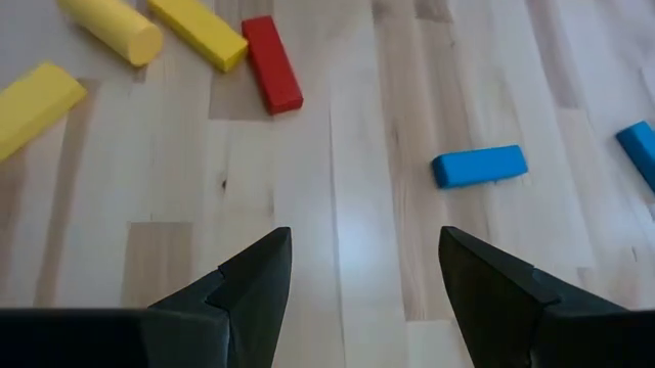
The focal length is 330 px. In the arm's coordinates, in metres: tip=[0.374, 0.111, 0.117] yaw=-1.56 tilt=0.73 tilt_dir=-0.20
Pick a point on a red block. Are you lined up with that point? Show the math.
Red block: pixel (272, 62)
Spot straight below the gripper: (314, 275)
Gap right in the picture ≈ -0.037 m
Gap up in the picture ≈ 0.148 m
Picture right, in the arm's axes = (cos(yaw), sin(yaw)) = (cos(-1.56), sin(-1.56)) = (0.011, -1.000)
Picture up, in the arm's axes = (-sin(yaw), cos(yaw)) = (1.000, 0.011)
Move = gap right × picture right + gap up × picture up = -0.037 × (0.011, -1.000) + 0.148 × (1.000, 0.011) = (0.148, 0.039) m
Goal = tip + move = (0.374, 0.111) + (0.148, 0.039) = (0.522, 0.150) m
Length of the move = √(0.148² + 0.039²) = 0.153 m
Lined up (within 0.02 m)? 0.153 ≥ 0.02, so no
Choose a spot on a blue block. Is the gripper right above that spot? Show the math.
Blue block: pixel (479, 167)
Spot straight below the gripper: (314, 275)
Gap right in the picture ≈ 0.125 m
Gap up in the picture ≈ 0.082 m
Picture right, in the arm's axes = (cos(yaw), sin(yaw)) = (cos(-1.56), sin(-1.56)) = (0.011, -1.000)
Picture up, in the arm's axes = (-sin(yaw), cos(yaw)) = (1.000, 0.011)
Move = gap right × picture right + gap up × picture up = 0.125 × (0.011, -1.000) + 0.082 × (1.000, 0.011) = (0.083, -0.124) m
Goal = tip + move = (0.374, 0.111) + (0.083, -0.124) = (0.457, -0.013) m
Length of the move = √(0.083² + (-0.124)²) = 0.149 m
Lined up (within 0.02 m)? 0.149 ≥ 0.02, so no
